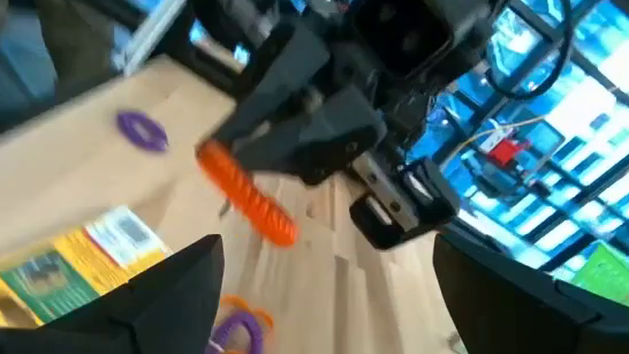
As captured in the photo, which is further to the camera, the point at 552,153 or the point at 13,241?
the point at 552,153

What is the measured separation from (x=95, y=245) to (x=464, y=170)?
3.327 metres

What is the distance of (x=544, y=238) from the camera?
3.639m

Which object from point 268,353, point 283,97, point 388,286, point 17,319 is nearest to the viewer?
point 283,97

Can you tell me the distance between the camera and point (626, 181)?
3379 mm

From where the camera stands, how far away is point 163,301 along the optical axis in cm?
6.7

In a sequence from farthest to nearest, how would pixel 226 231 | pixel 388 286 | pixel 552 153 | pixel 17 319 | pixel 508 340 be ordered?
1. pixel 552 153
2. pixel 388 286
3. pixel 226 231
4. pixel 17 319
5. pixel 508 340

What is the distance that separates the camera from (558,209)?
3504 millimetres

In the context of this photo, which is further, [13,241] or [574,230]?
[574,230]

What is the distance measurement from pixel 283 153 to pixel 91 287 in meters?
0.160

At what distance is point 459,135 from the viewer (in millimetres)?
2884

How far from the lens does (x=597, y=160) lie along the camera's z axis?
3364mm

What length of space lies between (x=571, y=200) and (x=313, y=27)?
13.414ft

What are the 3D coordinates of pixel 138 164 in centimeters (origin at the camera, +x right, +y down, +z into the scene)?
(-16.7, -1.2, 34.8)

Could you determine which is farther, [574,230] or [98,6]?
[574,230]

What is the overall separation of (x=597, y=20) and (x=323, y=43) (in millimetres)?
3719

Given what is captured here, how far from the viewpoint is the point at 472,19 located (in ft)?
0.561

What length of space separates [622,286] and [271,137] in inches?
13.24

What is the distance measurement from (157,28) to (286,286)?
370mm

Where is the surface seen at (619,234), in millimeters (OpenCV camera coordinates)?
(2839, 538, 3529)

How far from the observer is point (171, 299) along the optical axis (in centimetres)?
7.0

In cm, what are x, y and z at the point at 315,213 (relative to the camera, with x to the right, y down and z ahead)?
(0.0, 4.6, 47.2)

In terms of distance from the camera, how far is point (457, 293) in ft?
0.309
